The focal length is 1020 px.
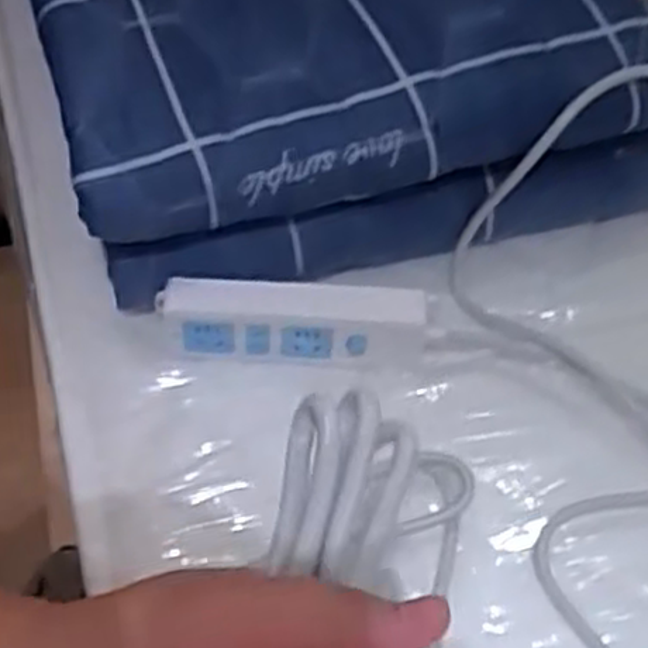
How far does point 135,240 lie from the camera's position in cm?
63.4

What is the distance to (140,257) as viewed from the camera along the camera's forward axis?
654mm

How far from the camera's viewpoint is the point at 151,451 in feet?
2.142

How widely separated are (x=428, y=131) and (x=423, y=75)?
0.036 metres

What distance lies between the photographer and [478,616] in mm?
582

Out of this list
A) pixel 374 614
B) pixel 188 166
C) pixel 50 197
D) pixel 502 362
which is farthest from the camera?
pixel 50 197

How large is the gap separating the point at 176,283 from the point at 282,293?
0.069m

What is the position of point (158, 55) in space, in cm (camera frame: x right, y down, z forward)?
(-10.7, -17.3, 65.1)

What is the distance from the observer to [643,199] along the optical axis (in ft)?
2.466

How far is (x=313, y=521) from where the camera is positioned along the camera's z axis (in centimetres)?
30.5

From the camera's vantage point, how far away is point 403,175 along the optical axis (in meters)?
0.661

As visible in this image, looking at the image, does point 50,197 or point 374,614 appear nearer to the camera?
point 374,614

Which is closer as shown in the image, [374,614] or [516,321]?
[374,614]

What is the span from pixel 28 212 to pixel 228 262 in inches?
7.69

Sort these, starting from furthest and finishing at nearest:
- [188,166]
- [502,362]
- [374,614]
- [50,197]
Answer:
[50,197] > [502,362] > [188,166] > [374,614]

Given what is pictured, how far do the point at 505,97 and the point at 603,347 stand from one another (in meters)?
0.179

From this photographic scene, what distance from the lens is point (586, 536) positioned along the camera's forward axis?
24.07 inches

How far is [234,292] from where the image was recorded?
0.652 metres

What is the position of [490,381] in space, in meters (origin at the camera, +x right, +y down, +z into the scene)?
(0.109, 0.038, 0.677)

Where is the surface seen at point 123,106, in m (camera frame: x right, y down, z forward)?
(-0.126, -0.137, 0.634)

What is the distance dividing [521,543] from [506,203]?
0.789 feet

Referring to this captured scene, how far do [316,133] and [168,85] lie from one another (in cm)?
9.8

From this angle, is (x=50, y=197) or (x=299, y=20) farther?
(x=50, y=197)
